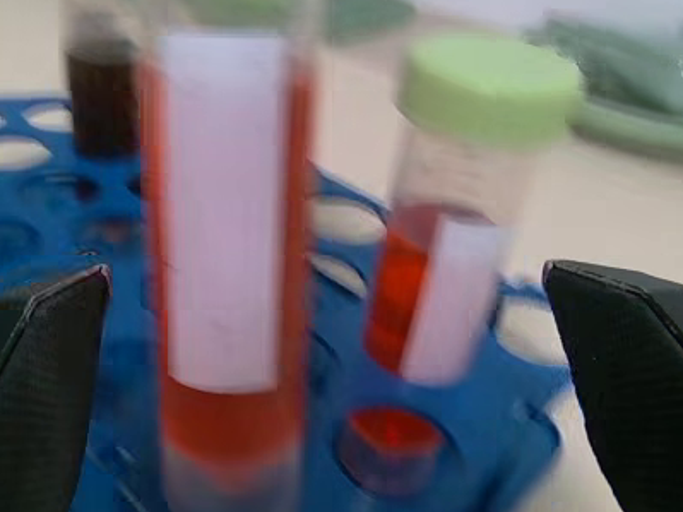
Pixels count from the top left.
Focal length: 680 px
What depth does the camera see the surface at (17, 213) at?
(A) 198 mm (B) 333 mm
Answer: A
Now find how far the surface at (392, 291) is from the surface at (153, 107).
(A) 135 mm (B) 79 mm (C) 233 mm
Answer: B
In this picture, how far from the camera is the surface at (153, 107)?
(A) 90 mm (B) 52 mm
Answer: A
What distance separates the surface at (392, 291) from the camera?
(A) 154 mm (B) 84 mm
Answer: A
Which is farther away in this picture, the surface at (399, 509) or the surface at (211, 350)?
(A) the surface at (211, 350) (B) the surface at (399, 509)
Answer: B
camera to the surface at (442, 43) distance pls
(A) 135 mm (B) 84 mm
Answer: A
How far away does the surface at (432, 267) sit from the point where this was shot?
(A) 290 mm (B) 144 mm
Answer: B
